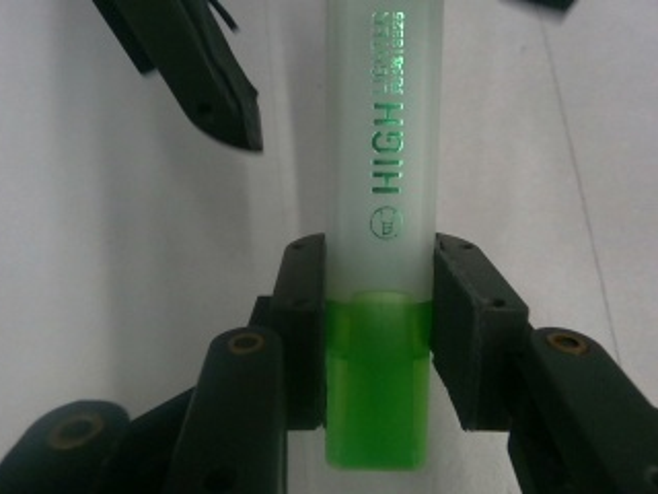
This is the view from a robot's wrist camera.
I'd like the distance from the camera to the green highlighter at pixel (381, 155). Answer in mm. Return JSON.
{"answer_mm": 77}
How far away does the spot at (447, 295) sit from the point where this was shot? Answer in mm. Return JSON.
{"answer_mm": 79}
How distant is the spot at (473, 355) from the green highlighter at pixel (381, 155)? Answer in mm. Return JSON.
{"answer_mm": 36}
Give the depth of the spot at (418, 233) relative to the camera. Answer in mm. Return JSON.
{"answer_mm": 80}
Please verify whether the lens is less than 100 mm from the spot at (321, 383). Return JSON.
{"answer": true}
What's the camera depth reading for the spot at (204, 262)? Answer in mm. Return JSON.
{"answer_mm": 138}
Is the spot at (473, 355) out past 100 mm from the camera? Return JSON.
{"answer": false}
